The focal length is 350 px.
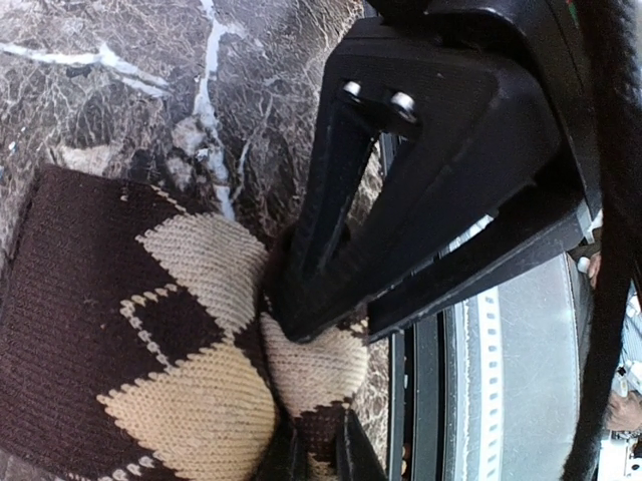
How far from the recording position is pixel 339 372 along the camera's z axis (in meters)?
0.08

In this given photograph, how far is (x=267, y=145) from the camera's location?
0.12 metres

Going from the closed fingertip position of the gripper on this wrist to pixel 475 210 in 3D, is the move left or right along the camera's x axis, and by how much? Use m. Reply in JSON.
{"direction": "right", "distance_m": 0.026}

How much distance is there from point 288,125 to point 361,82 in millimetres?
65

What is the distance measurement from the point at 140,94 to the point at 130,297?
0.227 feet

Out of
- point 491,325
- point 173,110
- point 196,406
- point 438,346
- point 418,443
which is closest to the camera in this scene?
point 196,406

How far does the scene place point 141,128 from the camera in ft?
0.31

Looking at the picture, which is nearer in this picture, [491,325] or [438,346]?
[438,346]

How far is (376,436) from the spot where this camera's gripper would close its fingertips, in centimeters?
4.8

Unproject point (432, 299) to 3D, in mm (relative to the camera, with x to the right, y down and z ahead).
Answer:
(29, 14, 78)

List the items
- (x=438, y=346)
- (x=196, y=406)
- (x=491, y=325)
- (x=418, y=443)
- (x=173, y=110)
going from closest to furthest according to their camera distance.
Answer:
(x=196, y=406) → (x=173, y=110) → (x=418, y=443) → (x=438, y=346) → (x=491, y=325)

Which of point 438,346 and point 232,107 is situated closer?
point 232,107

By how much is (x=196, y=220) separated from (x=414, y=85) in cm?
6.2

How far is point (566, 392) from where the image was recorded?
343 mm

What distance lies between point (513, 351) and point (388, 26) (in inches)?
9.68

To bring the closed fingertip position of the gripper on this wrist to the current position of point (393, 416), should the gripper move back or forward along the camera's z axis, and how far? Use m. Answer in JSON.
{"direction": "forward", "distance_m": 0.041}

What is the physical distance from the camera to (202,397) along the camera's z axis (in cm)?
6.3

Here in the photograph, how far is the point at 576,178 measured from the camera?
5.6 cm

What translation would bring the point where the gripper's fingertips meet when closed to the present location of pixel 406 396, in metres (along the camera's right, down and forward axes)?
(0.040, 0.018, 0.051)

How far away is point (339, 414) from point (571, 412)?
50.8 centimetres

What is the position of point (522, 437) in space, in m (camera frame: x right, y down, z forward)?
(0.170, 0.158, 0.213)

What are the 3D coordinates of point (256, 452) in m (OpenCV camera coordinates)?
(-0.013, 0.047, 0.067)

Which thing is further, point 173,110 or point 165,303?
point 173,110

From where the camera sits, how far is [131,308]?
65 millimetres

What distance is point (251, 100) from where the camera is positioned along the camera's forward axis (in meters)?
0.13

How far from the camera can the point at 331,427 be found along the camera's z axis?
0.07 metres

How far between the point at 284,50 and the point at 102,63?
0.09 m
